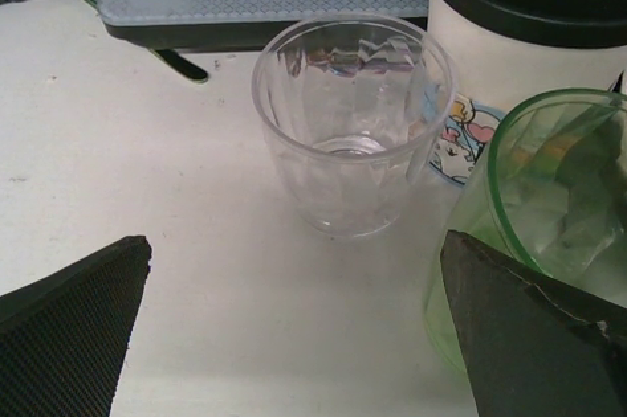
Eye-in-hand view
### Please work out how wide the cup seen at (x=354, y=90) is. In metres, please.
0.071 meters

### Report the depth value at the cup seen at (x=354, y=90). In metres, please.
0.242 meters

